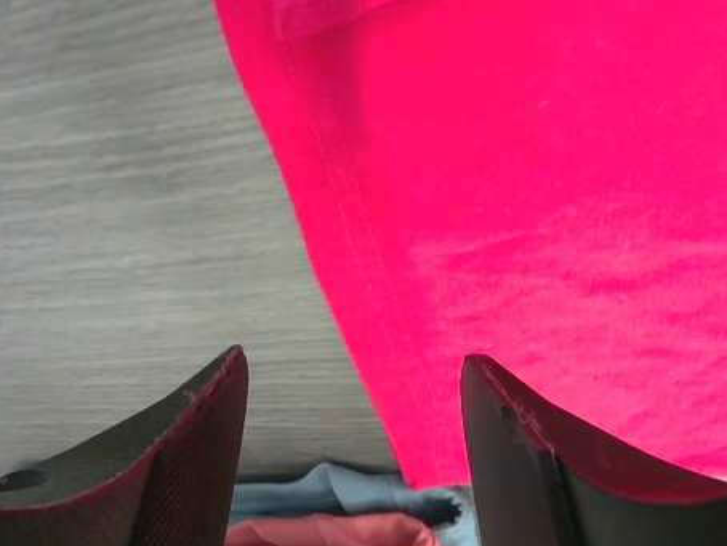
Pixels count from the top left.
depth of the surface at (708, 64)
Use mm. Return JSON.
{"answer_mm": 144}
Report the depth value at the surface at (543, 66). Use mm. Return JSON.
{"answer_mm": 150}
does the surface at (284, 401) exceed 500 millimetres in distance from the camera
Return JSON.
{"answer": false}
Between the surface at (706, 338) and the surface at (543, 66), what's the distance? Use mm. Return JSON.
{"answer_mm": 107}
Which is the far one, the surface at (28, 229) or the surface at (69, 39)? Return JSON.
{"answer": "surface at (28, 229)"}
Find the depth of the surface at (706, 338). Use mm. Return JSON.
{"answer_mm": 196}
